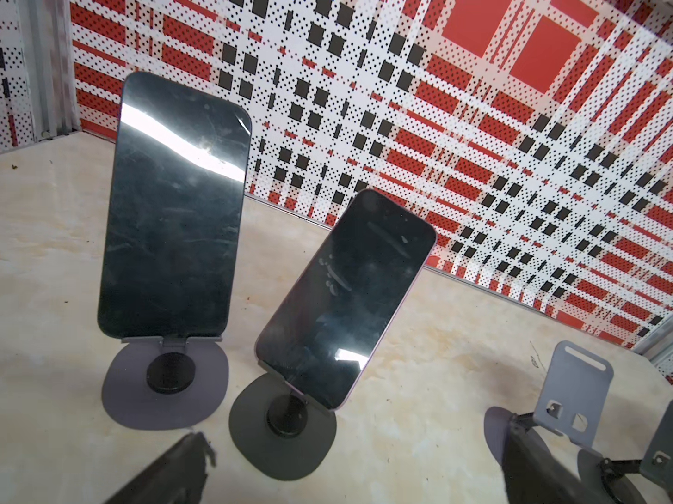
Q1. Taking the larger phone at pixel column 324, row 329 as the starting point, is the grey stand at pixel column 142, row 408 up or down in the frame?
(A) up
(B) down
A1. B

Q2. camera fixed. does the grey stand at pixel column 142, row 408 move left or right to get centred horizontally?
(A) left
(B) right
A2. B

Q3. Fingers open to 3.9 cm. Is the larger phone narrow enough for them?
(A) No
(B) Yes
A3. A

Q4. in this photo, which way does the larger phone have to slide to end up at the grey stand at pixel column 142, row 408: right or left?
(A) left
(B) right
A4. A

